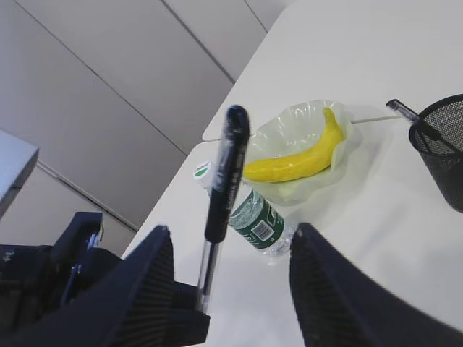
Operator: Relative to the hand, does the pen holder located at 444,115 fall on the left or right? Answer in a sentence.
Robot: Compared with the jaws, the pen holder located at 444,115 is off to the right.
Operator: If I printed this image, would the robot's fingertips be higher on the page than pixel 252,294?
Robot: Yes.
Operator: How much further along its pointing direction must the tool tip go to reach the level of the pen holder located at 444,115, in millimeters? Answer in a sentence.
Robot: Measured along the approach axis, the fingertips are short of the pen holder located at 444,115 by 259 millimeters.
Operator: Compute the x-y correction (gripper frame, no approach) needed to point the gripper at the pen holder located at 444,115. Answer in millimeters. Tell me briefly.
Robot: It's 233 millimeters right and 41 millimeters down.
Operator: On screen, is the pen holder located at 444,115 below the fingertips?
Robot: No.
